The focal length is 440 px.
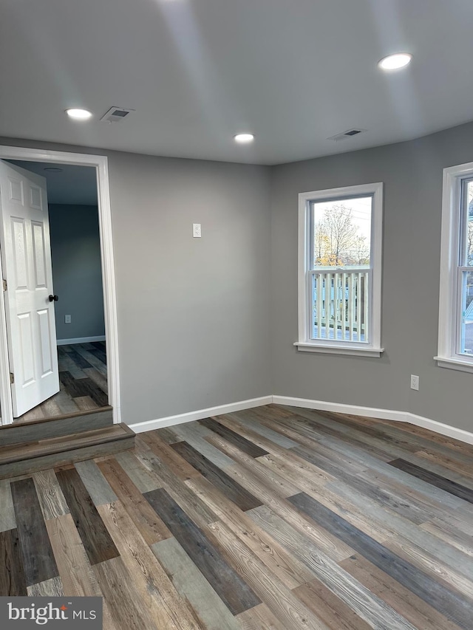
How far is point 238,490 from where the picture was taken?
2771mm

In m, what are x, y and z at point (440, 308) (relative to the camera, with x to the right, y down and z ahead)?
(1.58, -0.05, 3.46)

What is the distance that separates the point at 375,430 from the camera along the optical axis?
3.65 meters

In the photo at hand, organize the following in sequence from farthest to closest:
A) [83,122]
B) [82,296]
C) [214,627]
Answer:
[82,296] > [83,122] > [214,627]

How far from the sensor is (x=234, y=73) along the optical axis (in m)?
2.14

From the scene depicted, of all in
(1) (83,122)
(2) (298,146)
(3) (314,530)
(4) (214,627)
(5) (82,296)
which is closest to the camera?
(4) (214,627)

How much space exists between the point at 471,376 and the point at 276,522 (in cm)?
188

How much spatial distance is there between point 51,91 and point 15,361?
195cm

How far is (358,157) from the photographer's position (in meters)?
3.77

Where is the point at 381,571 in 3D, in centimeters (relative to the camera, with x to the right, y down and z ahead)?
(66, 116, 201)

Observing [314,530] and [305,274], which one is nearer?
[314,530]

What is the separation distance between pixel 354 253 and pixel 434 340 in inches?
39.4

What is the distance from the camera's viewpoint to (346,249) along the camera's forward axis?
3982 millimetres

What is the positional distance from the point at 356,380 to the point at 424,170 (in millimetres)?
1837

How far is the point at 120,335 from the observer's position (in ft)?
12.0

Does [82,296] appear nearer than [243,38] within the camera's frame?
No

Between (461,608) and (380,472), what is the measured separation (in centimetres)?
118

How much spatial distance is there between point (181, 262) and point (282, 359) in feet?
4.56

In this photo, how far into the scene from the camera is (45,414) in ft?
11.5

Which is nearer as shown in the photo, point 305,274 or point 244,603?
point 244,603

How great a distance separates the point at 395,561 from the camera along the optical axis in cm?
208

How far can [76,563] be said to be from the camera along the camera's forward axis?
6.86 feet

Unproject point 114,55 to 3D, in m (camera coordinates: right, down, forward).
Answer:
(-0.53, -1.13, 1.94)
